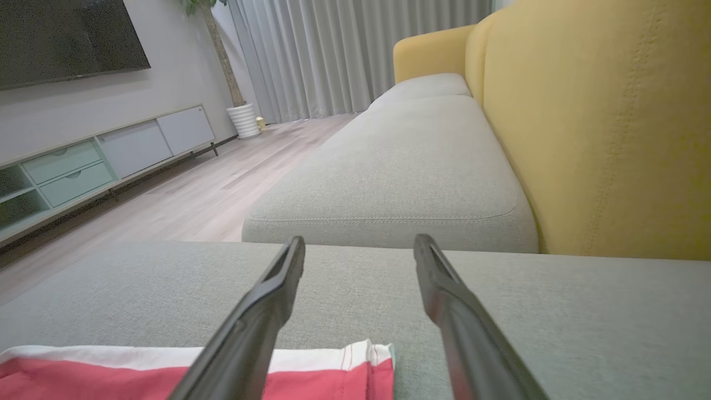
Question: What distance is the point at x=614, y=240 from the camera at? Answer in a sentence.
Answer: Looking through the camera, the point at x=614, y=240 is about 32.8 centimetres away.

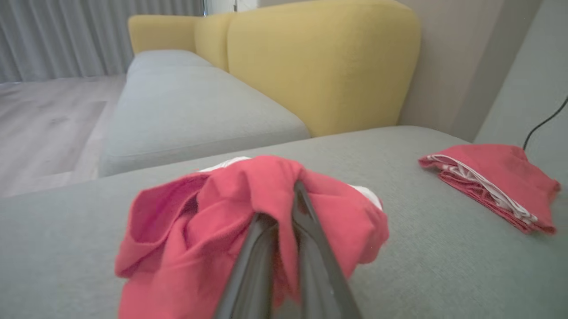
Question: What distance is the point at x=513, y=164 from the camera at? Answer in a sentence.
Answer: Looking through the camera, the point at x=513, y=164 is about 34.7 centimetres away.

